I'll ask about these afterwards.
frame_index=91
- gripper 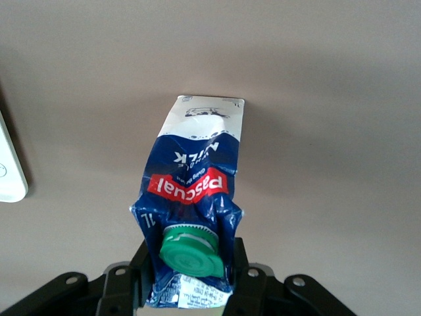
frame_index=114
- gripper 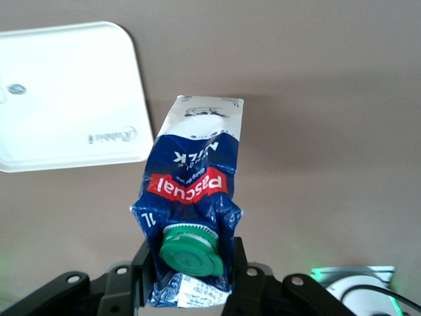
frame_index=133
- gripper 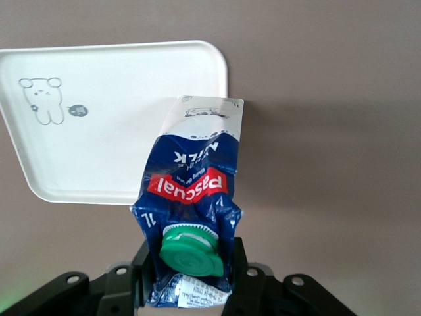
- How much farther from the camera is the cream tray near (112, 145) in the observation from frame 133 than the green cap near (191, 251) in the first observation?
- 23.2 cm.
